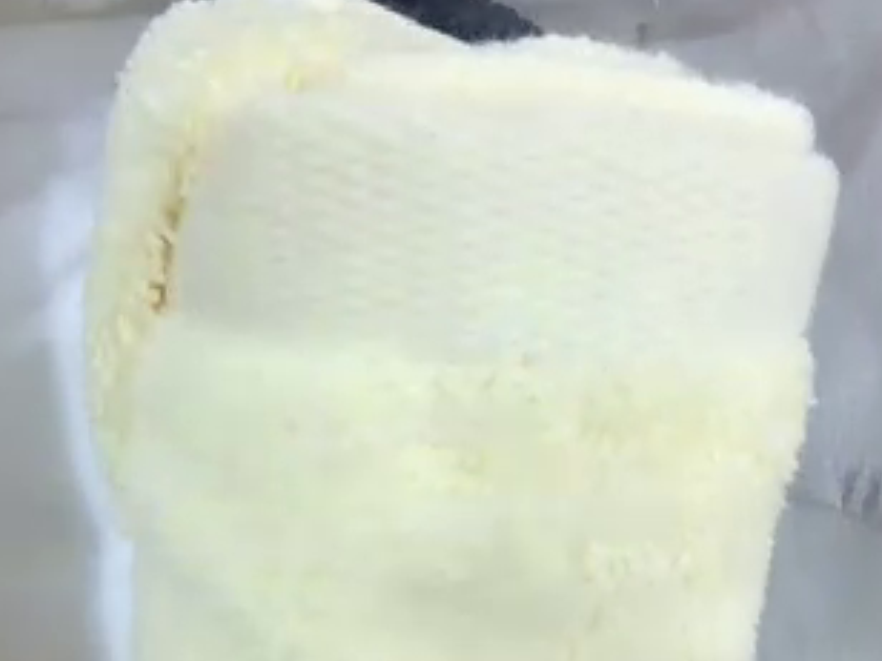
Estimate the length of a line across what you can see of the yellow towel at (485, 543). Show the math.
Physical span ≈ 6.3 cm
Endpoints: (112, 490), (764, 584)
Apparent span = √((764 − 112)² + (584 − 490)²) = 659 px
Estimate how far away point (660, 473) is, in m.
0.087
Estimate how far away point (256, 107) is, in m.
0.080
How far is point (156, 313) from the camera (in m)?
0.091
